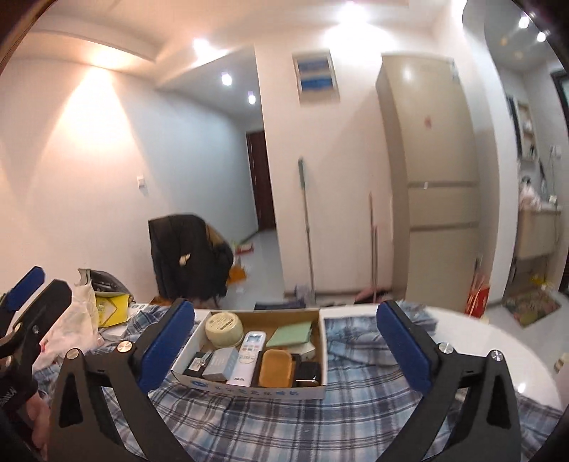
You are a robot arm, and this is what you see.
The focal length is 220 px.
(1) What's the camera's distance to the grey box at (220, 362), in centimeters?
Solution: Its depth is about 30.2cm.
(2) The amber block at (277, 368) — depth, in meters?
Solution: Depth: 0.275m.
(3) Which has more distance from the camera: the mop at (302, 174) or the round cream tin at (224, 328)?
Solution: The mop is further.
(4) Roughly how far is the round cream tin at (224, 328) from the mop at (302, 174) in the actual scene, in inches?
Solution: Approximately 56.3in.
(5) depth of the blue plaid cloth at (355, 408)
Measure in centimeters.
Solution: I'd estimate 21.8cm.
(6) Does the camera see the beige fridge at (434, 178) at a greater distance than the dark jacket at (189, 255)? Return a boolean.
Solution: false
